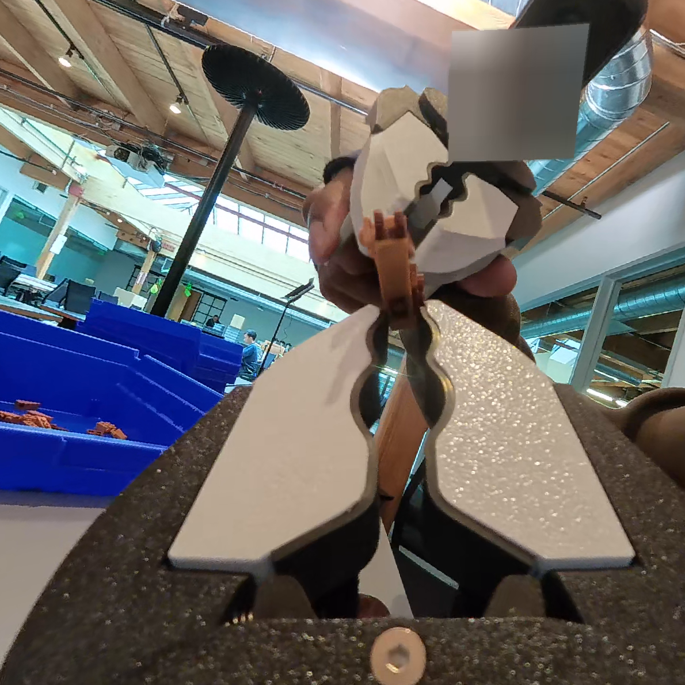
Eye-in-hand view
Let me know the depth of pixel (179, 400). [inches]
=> 22.1 in
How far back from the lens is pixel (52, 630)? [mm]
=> 61 mm
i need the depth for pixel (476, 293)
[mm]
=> 205 mm
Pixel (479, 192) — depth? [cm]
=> 18.5 cm
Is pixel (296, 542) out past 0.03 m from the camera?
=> Yes
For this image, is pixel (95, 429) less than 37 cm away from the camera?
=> No
